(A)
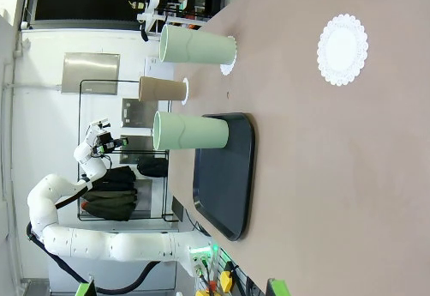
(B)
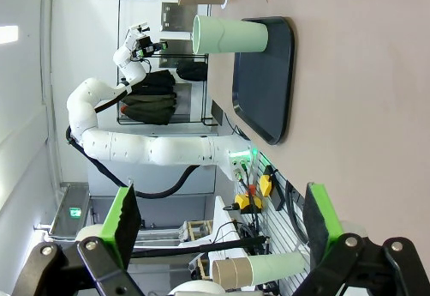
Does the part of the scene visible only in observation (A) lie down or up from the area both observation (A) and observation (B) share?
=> up
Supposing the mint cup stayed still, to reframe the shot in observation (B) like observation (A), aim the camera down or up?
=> up
